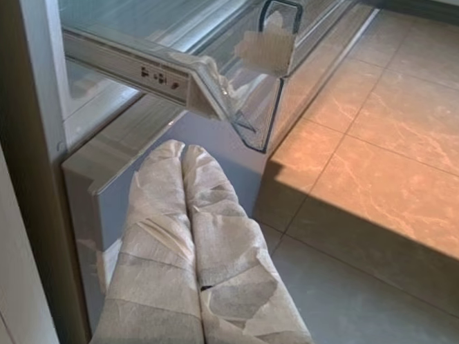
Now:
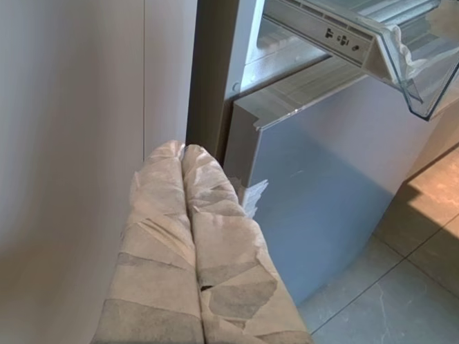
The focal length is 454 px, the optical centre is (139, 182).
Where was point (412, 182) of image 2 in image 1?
[274, 157]
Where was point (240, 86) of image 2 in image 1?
[66, 143]
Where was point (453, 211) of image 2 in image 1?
[313, 176]
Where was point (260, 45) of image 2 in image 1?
[75, 93]
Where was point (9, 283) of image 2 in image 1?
out of view
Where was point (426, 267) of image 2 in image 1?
[303, 237]
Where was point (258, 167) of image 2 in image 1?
[109, 227]
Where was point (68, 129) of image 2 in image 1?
out of view
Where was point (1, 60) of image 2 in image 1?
out of view
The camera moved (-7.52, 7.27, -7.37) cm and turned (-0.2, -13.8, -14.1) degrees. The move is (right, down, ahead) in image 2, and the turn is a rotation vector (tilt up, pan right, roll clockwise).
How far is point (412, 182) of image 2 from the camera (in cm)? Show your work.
Match in image 1: (274, 157)
Lens distortion: small
Without the rotation = (274, 157) rotated by (0.2, 13.8, 14.1) degrees = (406, 204)
Shift in y = 204 - 182 = 22 px
Pixels from centre = 204 - 182 = 22 px
Depth = (focal length × move down - pixels from centre × move ahead) / shift = (454 × 7.27 - 22 × (-7.37)) / 22 = (3300.58 - (-162.14)) / 22 = 3462.72 / 22 = 157.4 cm
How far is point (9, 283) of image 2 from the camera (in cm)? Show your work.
Match in image 1: out of view, so can't triangulate
Depth ≈ 55.5 cm
